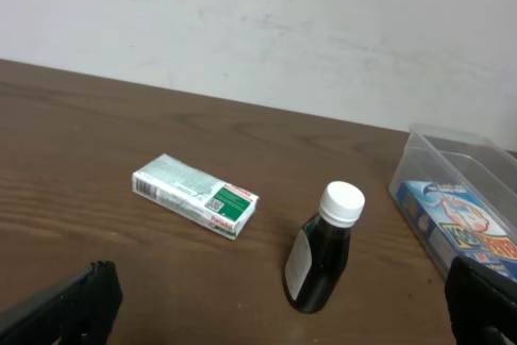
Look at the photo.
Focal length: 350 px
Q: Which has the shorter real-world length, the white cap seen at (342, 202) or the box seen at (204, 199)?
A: the white cap
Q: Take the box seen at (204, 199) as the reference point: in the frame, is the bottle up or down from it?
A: down
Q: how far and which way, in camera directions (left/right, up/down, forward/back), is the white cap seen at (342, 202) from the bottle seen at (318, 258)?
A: right 14 millimetres, up 44 millimetres and back 18 millimetres
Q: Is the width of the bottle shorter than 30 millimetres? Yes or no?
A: no
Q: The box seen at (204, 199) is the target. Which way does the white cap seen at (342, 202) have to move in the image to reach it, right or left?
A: left
